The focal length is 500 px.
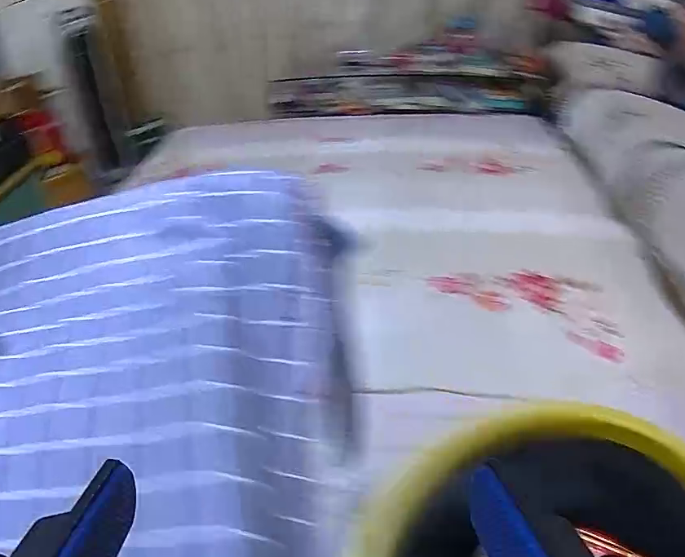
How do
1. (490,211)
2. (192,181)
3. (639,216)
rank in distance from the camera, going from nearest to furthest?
(192,181)
(639,216)
(490,211)

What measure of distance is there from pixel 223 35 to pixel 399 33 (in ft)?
3.054

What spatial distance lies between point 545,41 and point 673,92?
2.517ft

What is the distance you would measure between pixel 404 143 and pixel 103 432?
1857 millimetres

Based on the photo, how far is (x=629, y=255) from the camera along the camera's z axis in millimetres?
1222

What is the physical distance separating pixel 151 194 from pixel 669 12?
2213 mm

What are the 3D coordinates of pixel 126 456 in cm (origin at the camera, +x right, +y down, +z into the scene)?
(-10.2, 8.3, 21.1)

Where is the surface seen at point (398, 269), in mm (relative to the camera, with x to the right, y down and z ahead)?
(137, -23, 1233)

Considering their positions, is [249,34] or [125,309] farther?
[249,34]

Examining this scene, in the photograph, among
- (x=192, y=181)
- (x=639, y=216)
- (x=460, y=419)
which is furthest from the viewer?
(x=639, y=216)

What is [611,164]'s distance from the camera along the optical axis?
1358mm

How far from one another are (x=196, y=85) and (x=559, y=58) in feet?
6.165

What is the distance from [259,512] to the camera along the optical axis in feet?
0.647

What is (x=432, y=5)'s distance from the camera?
7.691 feet

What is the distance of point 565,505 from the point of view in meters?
0.286

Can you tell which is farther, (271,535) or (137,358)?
(137,358)

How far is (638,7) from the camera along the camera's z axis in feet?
5.214

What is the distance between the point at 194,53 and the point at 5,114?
1.110 meters

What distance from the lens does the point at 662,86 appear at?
5.066 ft

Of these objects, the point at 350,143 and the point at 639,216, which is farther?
the point at 350,143

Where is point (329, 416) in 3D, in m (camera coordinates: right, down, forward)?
(-0.008, 0.090, 0.321)

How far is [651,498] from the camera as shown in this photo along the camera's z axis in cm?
24.9

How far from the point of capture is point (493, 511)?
95mm
